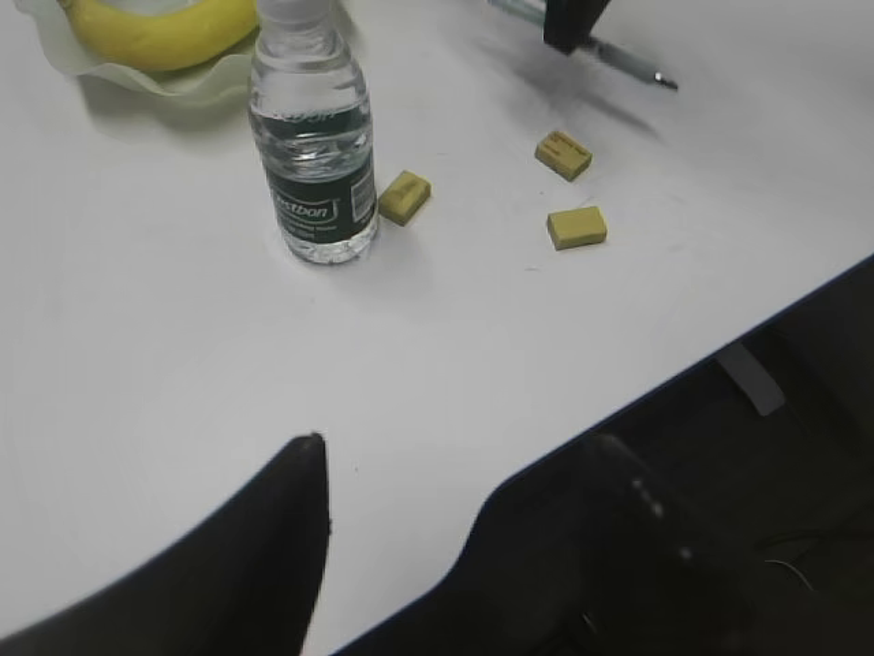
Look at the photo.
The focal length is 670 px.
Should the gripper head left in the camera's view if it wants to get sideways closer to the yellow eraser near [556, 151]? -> no
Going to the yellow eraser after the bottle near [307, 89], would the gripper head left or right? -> right
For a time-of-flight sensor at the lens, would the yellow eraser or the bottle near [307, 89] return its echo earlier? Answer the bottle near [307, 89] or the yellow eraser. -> the bottle
